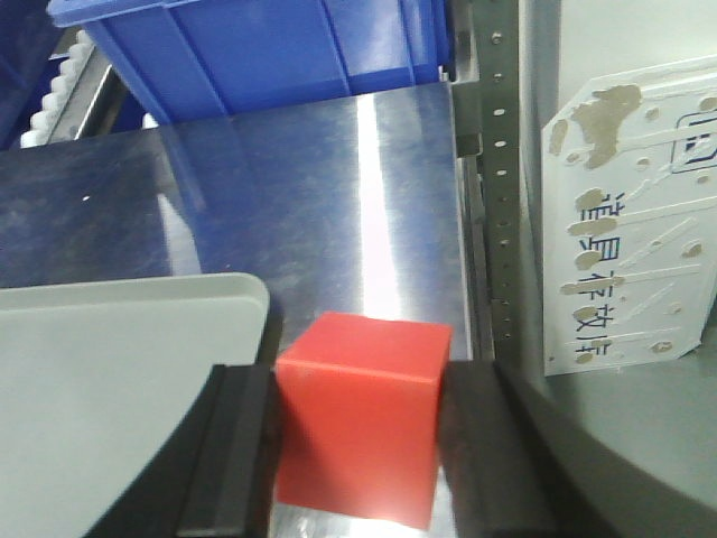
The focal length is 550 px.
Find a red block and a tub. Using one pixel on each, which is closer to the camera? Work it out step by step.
Red block: at (360, 432), depth: about 10.8 cm
Tub: at (259, 50), depth: about 50.3 cm
Comparison: 10.8 < 50.3
Closer to the camera: red block
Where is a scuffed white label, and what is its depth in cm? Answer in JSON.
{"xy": [627, 223], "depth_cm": 82.5}
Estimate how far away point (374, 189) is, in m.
0.422
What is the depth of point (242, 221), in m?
0.431
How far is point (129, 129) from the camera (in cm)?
66.5
